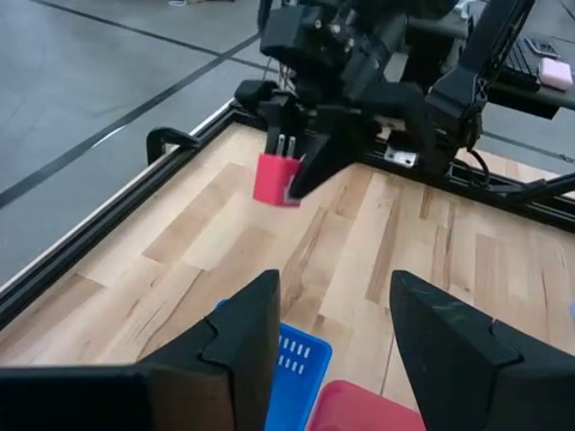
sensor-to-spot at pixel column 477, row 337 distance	6.6 centimetres
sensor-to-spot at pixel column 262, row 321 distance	7.7 centimetres
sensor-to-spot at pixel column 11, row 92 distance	233.8 centimetres
